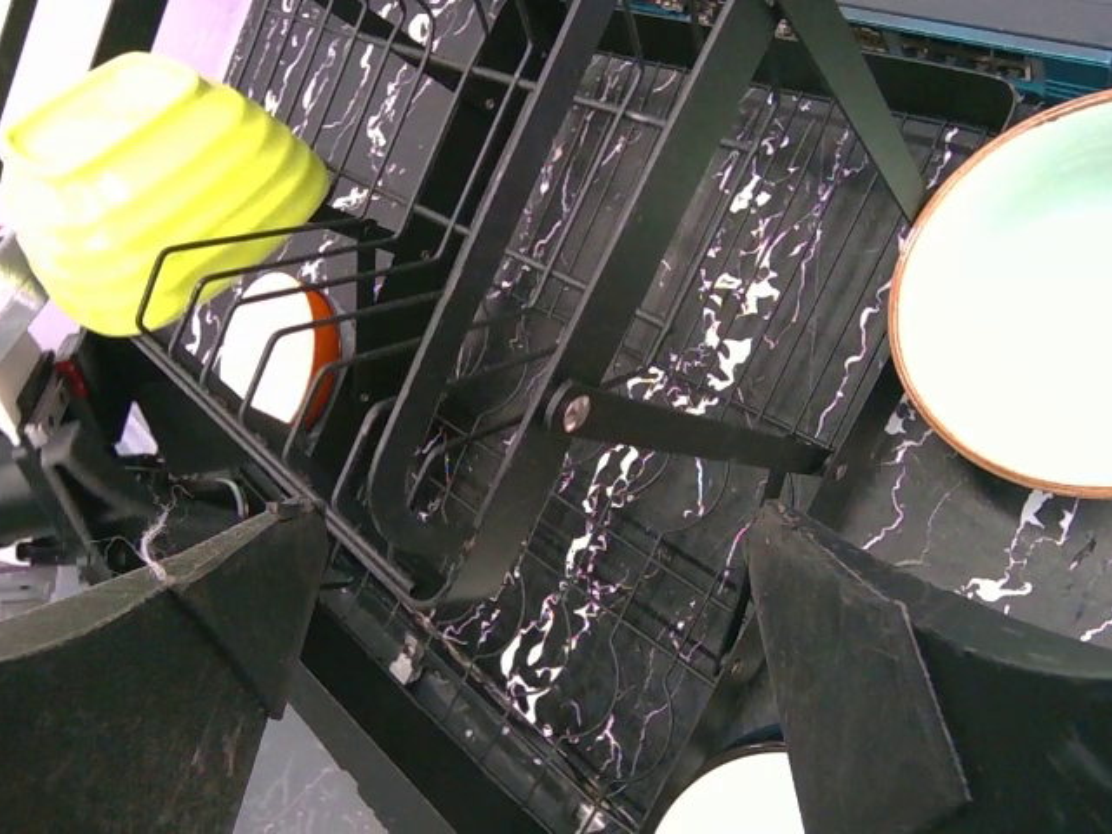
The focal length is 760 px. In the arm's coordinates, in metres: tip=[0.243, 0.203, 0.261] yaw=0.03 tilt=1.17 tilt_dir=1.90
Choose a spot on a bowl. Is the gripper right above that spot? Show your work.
Bowl: pixel (1098, 308)
Going straight down, the gripper lands at: (856, 546)
Offset right in the image: about 0.101 m
Offset up in the image: about 0.063 m
Image right, in the arm's axes = (cos(yaw), sin(yaw)) = (cos(0.03), sin(0.03)) = (1.000, 0.030)
Image up, in the arm's axes = (-sin(yaw), cos(yaw)) = (-0.030, 1.000)
Move = offset right * image right + offset up * image up = 0.101 * (1.000, 0.030) + 0.063 * (-0.030, 1.000) = (0.099, 0.066) m
Target = tip + move = (0.243, 0.203) + (0.099, 0.066) = (0.342, 0.269) m
Length of the move = sqrt(0.099^2 + 0.066^2) = 0.119 m
Lined up (within 0.02 m)? 0.119 >= 0.02, so no
